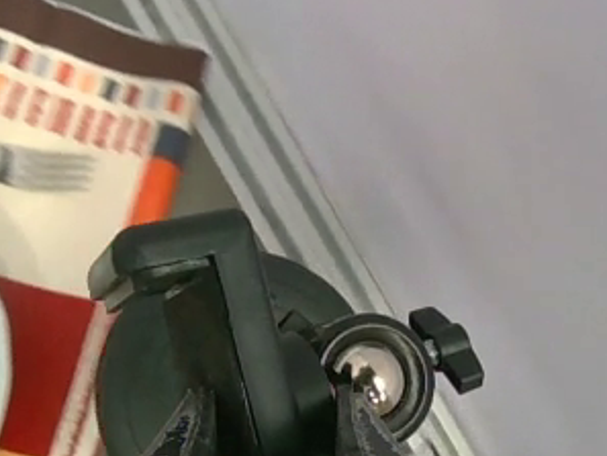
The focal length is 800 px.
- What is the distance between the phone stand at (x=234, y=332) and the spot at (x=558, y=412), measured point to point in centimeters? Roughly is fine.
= 36
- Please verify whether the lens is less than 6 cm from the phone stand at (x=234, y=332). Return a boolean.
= false
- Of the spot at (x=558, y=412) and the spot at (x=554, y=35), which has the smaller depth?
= spot at (x=554, y=35)
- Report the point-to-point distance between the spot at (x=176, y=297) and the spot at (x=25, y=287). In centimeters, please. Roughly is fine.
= 34
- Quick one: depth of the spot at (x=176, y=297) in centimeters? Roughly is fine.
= 14
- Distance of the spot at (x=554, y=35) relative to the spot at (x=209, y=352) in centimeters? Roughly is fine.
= 24
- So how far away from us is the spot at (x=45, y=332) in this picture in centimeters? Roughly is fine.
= 44
